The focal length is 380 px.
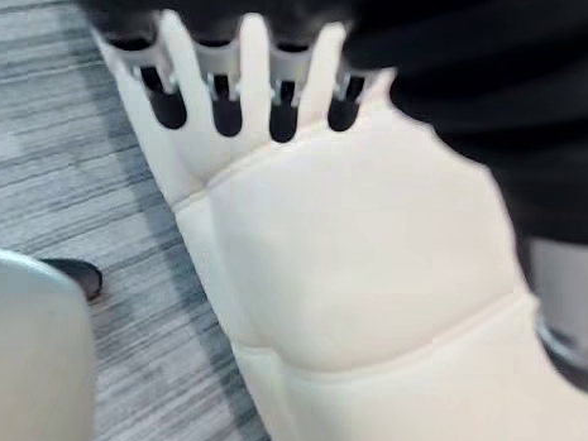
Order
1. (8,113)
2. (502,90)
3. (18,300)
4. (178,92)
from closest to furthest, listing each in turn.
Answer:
(502,90)
(178,92)
(18,300)
(8,113)

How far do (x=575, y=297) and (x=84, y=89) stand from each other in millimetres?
620

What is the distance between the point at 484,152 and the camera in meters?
0.065

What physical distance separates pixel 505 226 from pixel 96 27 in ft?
1.043

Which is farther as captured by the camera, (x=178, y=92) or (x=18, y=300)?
(x=18, y=300)

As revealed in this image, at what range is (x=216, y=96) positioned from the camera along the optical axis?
132 mm

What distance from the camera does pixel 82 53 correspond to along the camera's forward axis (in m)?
0.541

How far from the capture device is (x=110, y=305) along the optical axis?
0.526 metres

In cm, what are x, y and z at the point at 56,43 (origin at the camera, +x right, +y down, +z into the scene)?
(-34.5, -25.6, 52.9)

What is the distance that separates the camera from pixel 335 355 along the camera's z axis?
0.995 ft

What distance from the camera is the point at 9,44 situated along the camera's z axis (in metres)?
0.504

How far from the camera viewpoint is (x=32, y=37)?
516 millimetres

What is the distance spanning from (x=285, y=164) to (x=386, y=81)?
98mm

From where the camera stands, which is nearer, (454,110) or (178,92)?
(454,110)

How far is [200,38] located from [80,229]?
52.1 cm

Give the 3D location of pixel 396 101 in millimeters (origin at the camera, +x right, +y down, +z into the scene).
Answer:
(19, -22, 70)

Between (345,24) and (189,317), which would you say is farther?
(189,317)

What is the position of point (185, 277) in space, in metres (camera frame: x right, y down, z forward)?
(-0.166, 0.086, 0.572)

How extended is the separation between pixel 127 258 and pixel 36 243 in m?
0.114

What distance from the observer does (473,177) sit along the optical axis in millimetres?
302

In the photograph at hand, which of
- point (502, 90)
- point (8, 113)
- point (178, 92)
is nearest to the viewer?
point (502, 90)

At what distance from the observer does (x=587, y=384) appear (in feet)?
0.367
